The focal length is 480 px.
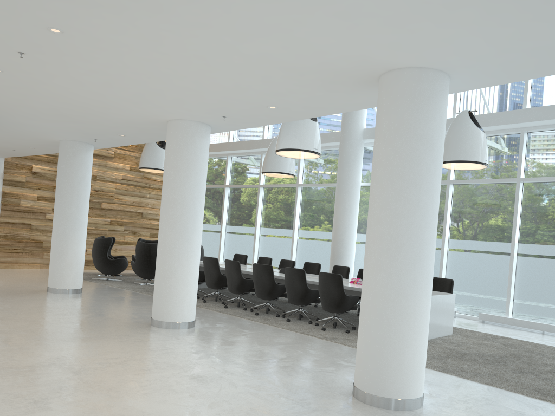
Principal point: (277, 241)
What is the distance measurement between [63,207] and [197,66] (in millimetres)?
6093

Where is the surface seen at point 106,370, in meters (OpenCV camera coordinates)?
(-1.71, 1.29, 4.82)

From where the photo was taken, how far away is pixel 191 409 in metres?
3.93

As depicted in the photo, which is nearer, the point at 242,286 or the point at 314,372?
the point at 314,372

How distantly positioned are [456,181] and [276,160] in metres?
4.34

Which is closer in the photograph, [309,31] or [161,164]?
[309,31]

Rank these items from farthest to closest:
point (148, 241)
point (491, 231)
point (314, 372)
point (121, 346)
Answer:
1. point (148, 241)
2. point (491, 231)
3. point (121, 346)
4. point (314, 372)

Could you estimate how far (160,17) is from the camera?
3.76 meters

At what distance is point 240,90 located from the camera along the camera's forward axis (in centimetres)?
546

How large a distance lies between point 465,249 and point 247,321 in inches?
231

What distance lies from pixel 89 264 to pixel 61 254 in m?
5.93

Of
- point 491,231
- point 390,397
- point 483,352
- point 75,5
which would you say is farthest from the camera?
point 491,231

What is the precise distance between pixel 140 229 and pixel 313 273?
7658 mm

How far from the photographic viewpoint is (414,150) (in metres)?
4.33

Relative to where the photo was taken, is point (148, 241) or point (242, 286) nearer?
point (242, 286)

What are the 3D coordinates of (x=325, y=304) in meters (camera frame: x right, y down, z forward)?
(0.80, 1.05, 8.06)

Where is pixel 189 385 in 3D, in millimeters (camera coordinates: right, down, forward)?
(-830, 1367, 4556)

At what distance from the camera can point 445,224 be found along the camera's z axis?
37.6 feet

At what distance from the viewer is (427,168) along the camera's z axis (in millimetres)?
4347

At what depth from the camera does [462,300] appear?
36.9 feet

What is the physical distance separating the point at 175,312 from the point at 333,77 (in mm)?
4098

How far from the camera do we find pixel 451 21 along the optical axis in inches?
135

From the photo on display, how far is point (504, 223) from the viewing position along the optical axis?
1067 centimetres
